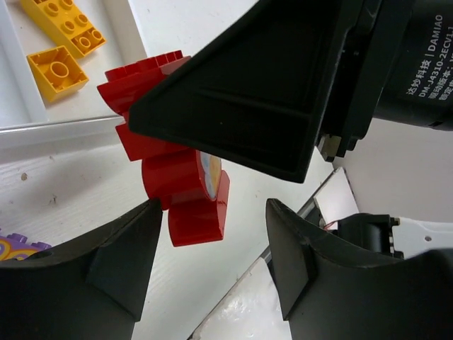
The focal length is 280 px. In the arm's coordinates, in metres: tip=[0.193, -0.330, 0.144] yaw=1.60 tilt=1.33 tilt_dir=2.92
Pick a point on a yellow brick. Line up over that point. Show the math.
Yellow brick: pixel (59, 76)
Going straight down, the gripper lands at: (197, 208)
Error right in the picture: about -0.069 m
Error up in the picture: about 0.109 m
Picture right, in the arm's axes = (cos(yaw), sin(yaw)) = (cos(1.60), sin(1.60)) = (-0.029, 1.000)
Picture up, in the arm's axes = (-sin(yaw), cos(yaw)) = (-1.000, -0.029)
Move = error right * picture right + error up * picture up = -0.069 * (-0.029, 1.000) + 0.109 * (-1.000, -0.029) = (-0.107, -0.072) m
New position = tip + move = (0.193, -0.330) + (-0.107, -0.072) = (0.086, -0.402) m
Distance to move = sqrt((-0.107)^2 + (-0.072)^2) = 0.129 m
Lined up before the move (within 0.02 m)? 0.129 >= 0.02, so no
